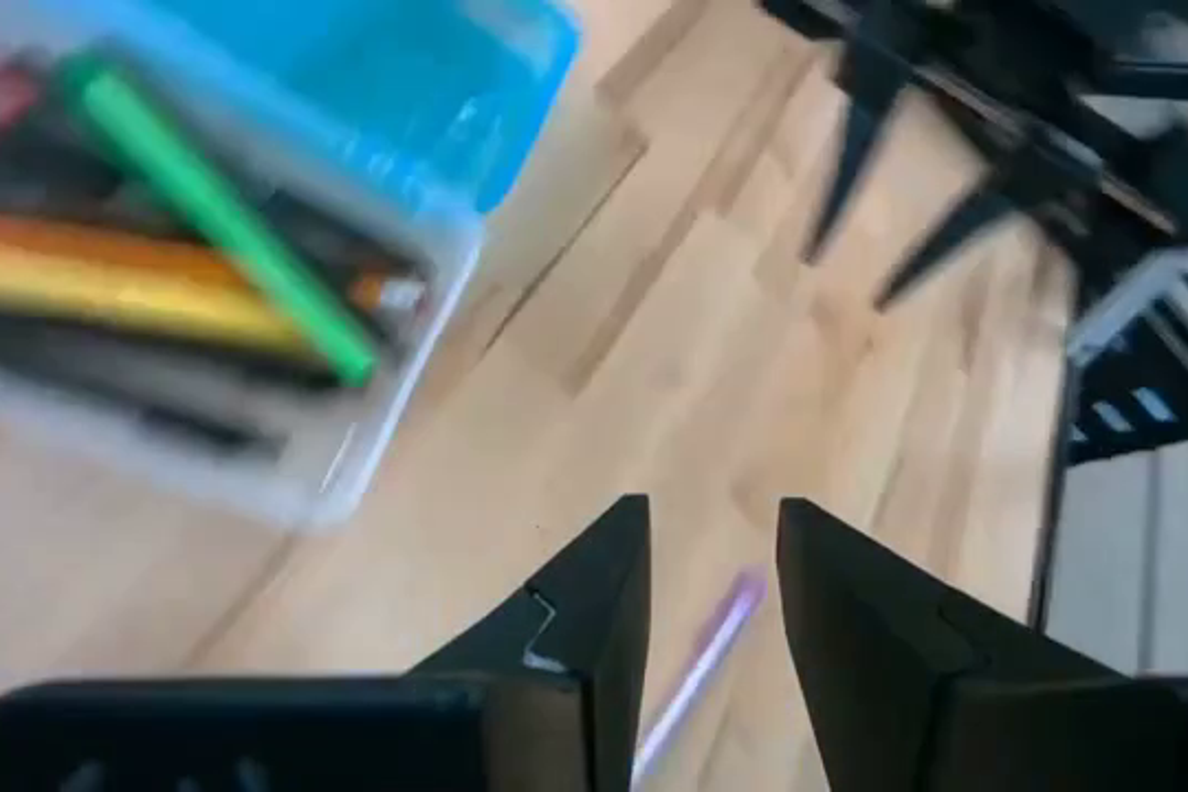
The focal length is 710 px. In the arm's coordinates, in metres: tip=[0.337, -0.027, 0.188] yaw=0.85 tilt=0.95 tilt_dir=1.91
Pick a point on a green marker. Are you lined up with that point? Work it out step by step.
Green marker: at (216, 199)
Where the gripper would land if it went straight down: (378, 647)
Error right in the image: about -0.085 m
Error up in the image: about 0.138 m
Image right, in the arm's axes = (cos(yaw), sin(yaw)) = (cos(0.85), sin(0.85)) = (0.660, 0.751)
Image up, in the arm's axes = (-sin(yaw), cos(yaw)) = (-0.751, 0.660)
Move = error right * image right + error up * image up = -0.085 * (0.660, 0.751) + 0.138 * (-0.751, 0.660) = (-0.160, 0.027) m
Goal = tip + move = (0.337, -0.027) + (-0.160, 0.027) = (0.177, 0.000) m
Length of the move = sqrt((-0.160)^2 + 0.027^2) = 0.162 m
Lined up (within 0.02 m)? 0.162 >= 0.02, so no
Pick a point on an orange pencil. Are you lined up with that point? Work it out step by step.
Orange pencil: at (139, 287)
Where the gripper would land if it went straight down: (378, 647)
Error right in the image: about -0.098 m
Error up in the image: about 0.104 m
Image right, in the arm's axes = (cos(yaw), sin(yaw)) = (cos(0.85), sin(0.85)) = (0.660, 0.751)
Image up, in the arm's axes = (-sin(yaw), cos(yaw)) = (-0.751, 0.660)
Move = error right * image right + error up * image up = -0.098 * (0.660, 0.751) + 0.104 * (-0.751, 0.660) = (-0.143, -0.005) m
Goal = tip + move = (0.337, -0.027) + (-0.143, -0.005) = (0.194, -0.032) m
Length of the move = sqrt((-0.143)^2 + (-0.005)^2) = 0.143 m
Lined up (within 0.02 m)? 0.143 >= 0.02, so no
